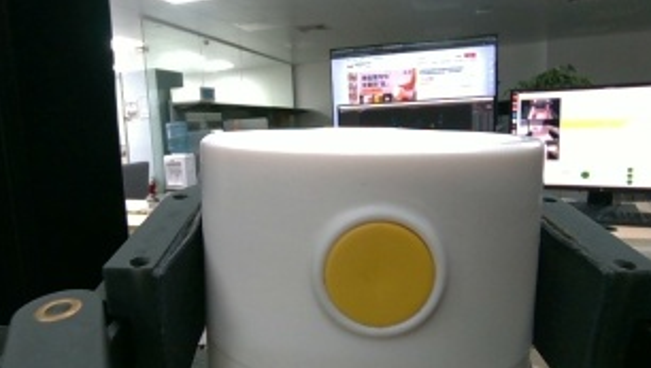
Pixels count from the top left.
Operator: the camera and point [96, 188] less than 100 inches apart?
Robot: Yes.
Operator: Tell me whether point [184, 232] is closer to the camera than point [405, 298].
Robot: No.
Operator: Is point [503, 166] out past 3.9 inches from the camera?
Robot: No.
